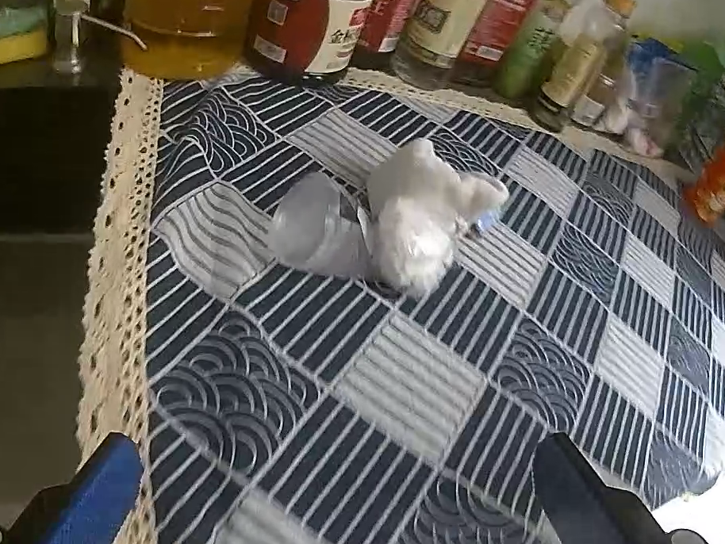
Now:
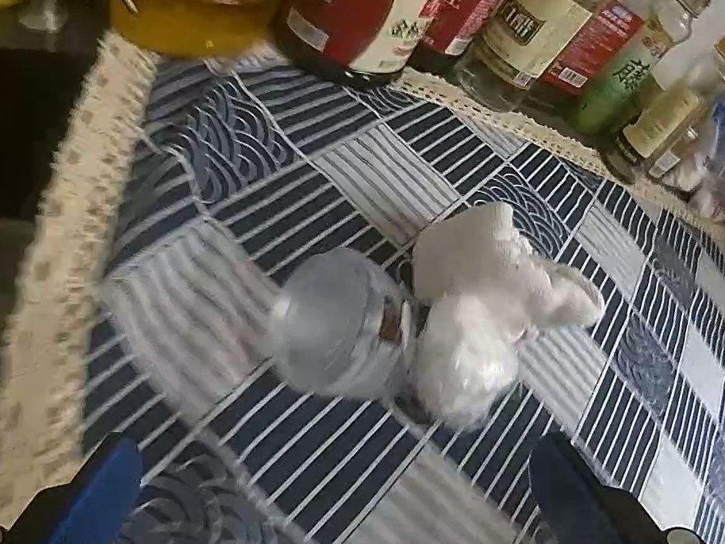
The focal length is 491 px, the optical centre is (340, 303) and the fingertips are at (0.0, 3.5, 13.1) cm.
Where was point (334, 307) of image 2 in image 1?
[311, 210]
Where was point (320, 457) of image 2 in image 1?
[318, 320]
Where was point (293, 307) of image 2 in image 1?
[284, 218]
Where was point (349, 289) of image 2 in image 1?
[318, 196]
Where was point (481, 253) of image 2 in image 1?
[407, 167]
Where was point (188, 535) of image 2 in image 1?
[227, 373]
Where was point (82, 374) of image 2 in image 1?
[145, 276]
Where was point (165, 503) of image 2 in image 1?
[208, 355]
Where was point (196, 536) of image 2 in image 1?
[232, 372]
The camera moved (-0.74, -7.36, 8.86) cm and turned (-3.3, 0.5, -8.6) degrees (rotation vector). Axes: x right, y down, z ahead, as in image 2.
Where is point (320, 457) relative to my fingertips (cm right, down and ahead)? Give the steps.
Same point in image 1: (318, 320)
Lens distortion: small
With the camera's turn undone = (318, 320) rotated by (3.3, -0.5, 8.6) degrees = (314, 288)
Parallax in y = 288 - 457 = -169 px
Pixels from centre = 288 - 303 = -15 px
Depth = (focal length × move down - pixels from centre × move ahead) / parallax = (491 × (-7.36) - (-15) × 8.86) / (-169) = (-3613.76 - (-132.9)) / (-169) = -3480.86 / (-169) = 20.6 cm
Right of the camera ≈ -0.9 cm
Down from the camera ≈ 6.7 cm
From the fingertips = (right, down, depth) - fingertips = (-0.9, 6.7, 20.6) - (0.0, 3.5, 13.1) = (-0.9, 3.2, 7.5) cm
Would closing now pinch that exact spot? no
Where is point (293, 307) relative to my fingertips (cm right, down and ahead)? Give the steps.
Same point in image 1: (284, 218)
Lens distortion: small
With the camera's turn undone = (284, 218) rotated by (3.3, -0.5, 8.6) degrees = (295, 181)
Parallax in y = 181 - 307 = -126 px
Pixels from centre = 181 - 303 = -122 px
Depth = (focal length × move down - pixels from centre × move ahead) / parallax = (491 × (-7.36) - (-122) × 8.86) / (-126) = (-3613.76 - (-1080.92)) / (-126) = -2532.84 / (-126) = 20.1 cm
Right of the camera = (x - centre x) × depth / focal length = (293 - 340) × 20.1 / 491 = -1.9 cm
Down from the camera = (y - centre y) × depth / focal length = (307 - 303) × 20.1 / 491 = 0.2 cm
From the fingertips = (right, down, depth) - fingertips = (-1.9, 0.2, 20.1) - (0.0, 3.5, 13.1) = (-1.9, -3.3, 7.0) cm
Would closing now pinch that exact spot? no
